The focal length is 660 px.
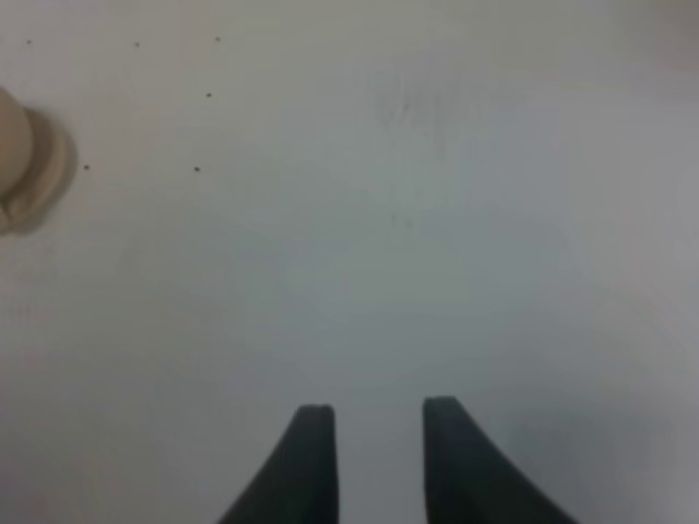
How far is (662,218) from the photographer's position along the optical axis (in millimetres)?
442

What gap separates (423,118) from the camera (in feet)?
1.591

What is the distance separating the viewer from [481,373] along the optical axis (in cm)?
37.8

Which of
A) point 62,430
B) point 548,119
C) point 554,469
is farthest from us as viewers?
point 548,119

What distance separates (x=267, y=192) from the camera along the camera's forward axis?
0.444 metres

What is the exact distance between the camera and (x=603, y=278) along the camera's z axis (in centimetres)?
41.5

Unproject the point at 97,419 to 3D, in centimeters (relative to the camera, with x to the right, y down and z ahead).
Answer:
(-13.5, 8.4, 35.7)

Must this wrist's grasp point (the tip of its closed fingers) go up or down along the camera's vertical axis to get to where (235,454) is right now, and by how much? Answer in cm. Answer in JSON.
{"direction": "down", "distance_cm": 7.1}

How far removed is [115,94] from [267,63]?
11.3 centimetres

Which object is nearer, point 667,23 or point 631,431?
point 631,431

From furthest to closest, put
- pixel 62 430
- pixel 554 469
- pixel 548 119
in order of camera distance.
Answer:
pixel 548 119, pixel 62 430, pixel 554 469

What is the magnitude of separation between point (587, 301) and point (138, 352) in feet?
0.874

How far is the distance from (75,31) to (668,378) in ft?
1.596

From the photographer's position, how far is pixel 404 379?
1.231ft

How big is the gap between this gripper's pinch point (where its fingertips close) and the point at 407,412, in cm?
25.2

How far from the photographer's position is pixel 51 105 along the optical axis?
479 millimetres

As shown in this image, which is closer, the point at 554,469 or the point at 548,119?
the point at 554,469

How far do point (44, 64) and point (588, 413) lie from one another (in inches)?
17.62

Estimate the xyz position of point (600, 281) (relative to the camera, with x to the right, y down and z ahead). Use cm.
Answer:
(15.3, 1.1, 41.4)

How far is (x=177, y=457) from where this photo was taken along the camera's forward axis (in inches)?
3.83

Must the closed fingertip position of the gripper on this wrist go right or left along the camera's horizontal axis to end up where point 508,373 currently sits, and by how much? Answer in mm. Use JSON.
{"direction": "right", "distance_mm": 86}

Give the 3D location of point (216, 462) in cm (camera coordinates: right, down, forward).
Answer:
(-2.2, 3.3, 10.9)

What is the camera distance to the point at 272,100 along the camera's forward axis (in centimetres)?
49.0

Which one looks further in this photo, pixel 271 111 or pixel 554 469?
pixel 271 111

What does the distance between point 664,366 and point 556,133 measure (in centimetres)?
18.2

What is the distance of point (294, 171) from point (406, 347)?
149 mm

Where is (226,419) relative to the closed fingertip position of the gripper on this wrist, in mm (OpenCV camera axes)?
(-70, 55, 240)
